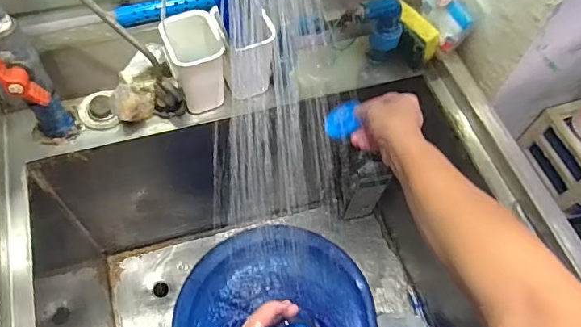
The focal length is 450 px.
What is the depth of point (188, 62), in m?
0.601
